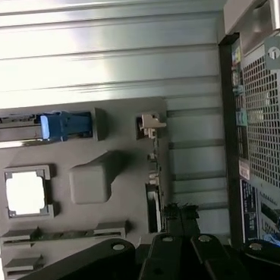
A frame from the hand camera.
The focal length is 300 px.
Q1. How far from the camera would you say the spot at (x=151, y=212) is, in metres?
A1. 0.30 metres or so.

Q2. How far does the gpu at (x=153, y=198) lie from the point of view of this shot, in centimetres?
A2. Close to 30 centimetres.

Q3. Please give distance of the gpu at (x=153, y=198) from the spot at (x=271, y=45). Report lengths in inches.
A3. It's about 7 inches.

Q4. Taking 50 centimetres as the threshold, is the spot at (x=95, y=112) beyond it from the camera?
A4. No.

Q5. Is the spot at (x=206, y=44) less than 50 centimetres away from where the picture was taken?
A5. Yes.

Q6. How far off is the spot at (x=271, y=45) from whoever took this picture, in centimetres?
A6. It's roughly 21 centimetres from the lens.

